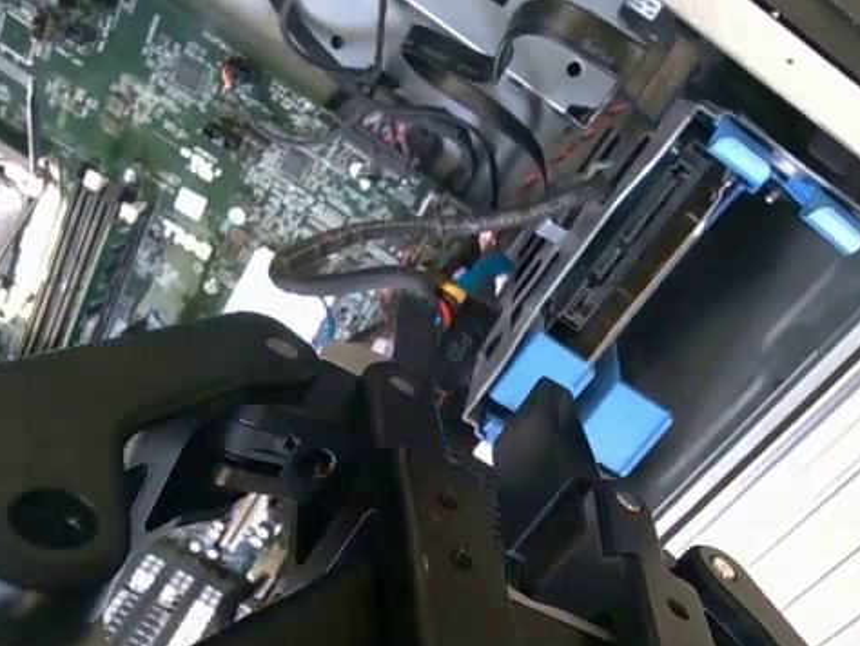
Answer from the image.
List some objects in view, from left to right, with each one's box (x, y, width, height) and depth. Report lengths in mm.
black ram slot: [22, 178, 101, 178]; 344 mm
black ram slot: [83, 210, 71, 133]; 360 mm
black cable: [270, 176, 340, 123]; 192 mm

